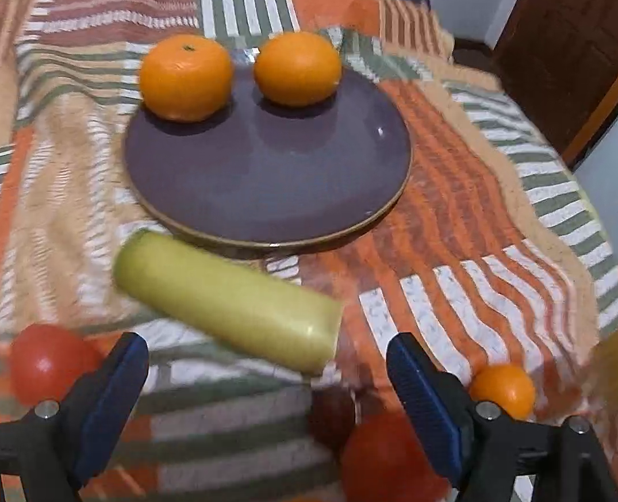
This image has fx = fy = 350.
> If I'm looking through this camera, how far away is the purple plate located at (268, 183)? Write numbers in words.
Twenty-one centimetres
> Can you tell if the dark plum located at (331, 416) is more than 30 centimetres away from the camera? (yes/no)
No
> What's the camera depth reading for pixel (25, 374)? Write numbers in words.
Eleven centimetres
